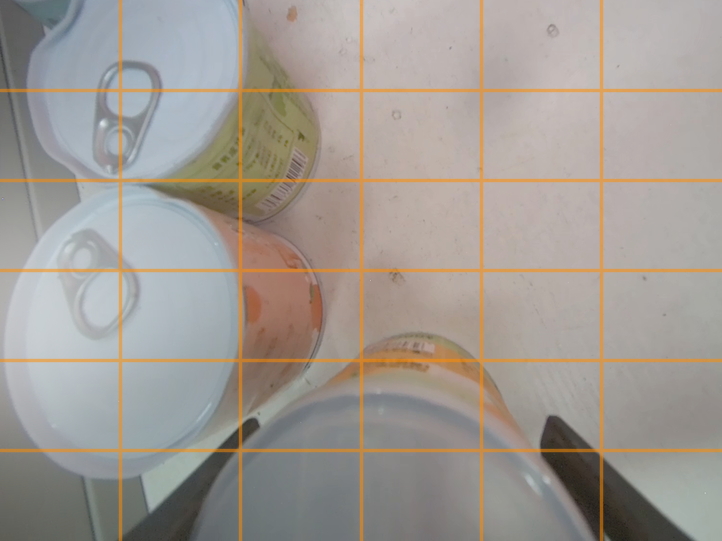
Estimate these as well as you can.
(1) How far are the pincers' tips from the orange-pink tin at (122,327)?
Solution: The fingertips are 84 mm from the orange-pink tin at (122,327).
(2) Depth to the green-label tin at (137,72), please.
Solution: Approximately 102 mm.
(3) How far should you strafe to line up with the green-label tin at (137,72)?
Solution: Around 80 mm left.
